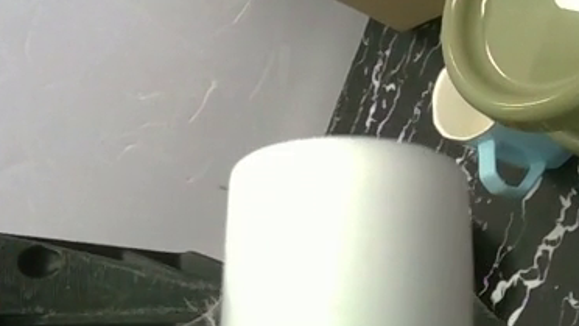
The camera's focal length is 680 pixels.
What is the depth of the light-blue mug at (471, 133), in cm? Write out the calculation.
Actual span ~ 9.9 cm
Endpoints: (433, 109), (539, 177)
Span in pixels = sqrt((539 - 433)**2 + (177 - 109)**2) = 126 px
Depth = focal length * actual span / span in pixels = 680 * 9.9 / 126 = 53.4 cm
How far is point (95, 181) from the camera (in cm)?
75.4
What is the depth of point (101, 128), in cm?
74.6
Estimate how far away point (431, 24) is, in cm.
74.9
